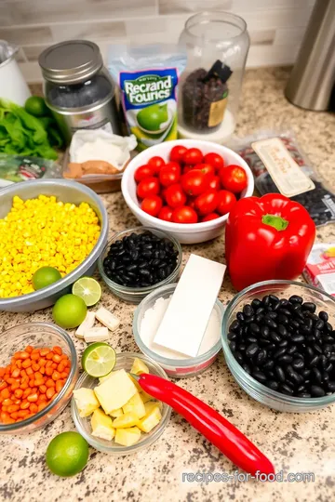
How far is the clear glass bowl at <86, 421> from the packaged food item at <148, 89>? I need it in millimetres. Tell me briefly.
Roughly 439 mm.
Which is farther away in this picture, the clear glass bowl at <86, 421> or the metal canister with black lid? Answer in a sentence.
The metal canister with black lid is the more distant one.
what depth is the packaged food item at <148, 89> at
I need it in millimetres. Answer in a sentence.
It's roughly 682 mm from the lens.
Report the depth value at the red chili pepper at <207, 425>. I need it in millimetres. Tell me briefly.
Maybe 486 mm.
I want to know how far the white bowl of cherry tomatoes at <186, 188> is from the camera. I need it in millimetres. Tell me briefly.
Around 633 mm.
What distance is the glass storage jar at <212, 74> from the camera at? I need it in millimetres. Answer in a sentence.
I'd estimate 714 mm.
